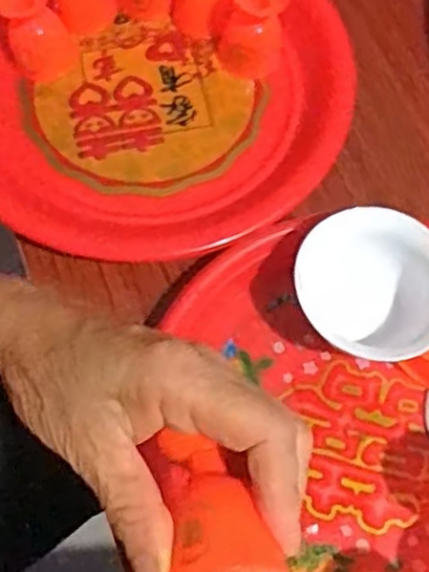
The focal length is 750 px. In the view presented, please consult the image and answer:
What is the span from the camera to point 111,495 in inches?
10.20

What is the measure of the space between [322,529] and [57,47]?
329 mm

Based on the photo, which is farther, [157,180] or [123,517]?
[157,180]

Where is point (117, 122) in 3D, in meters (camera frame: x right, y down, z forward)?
(-0.062, -0.104, 0.474)

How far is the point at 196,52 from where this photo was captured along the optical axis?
49.2 cm

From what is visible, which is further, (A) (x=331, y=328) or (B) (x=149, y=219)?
(B) (x=149, y=219)

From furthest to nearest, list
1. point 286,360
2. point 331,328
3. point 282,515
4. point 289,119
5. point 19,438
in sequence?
point 19,438, point 289,119, point 286,360, point 331,328, point 282,515

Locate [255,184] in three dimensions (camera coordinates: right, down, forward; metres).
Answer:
(0.025, -0.061, 0.448)

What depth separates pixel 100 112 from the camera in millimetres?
475

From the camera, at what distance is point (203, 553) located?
0.812 ft

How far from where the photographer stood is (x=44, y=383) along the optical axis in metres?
0.27

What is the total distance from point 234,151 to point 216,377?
0.24 m

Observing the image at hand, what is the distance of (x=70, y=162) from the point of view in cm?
46.1

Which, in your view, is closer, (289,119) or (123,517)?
(123,517)

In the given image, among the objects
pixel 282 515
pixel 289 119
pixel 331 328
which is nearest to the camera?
pixel 282 515

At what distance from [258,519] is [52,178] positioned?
0.883 feet

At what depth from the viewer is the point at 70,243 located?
0.43 meters

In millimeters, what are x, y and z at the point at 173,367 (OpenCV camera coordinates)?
(-14, 27, 255)

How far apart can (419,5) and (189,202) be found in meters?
0.22

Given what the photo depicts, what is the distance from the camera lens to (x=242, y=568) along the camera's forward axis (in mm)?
242

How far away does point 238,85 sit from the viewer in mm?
479
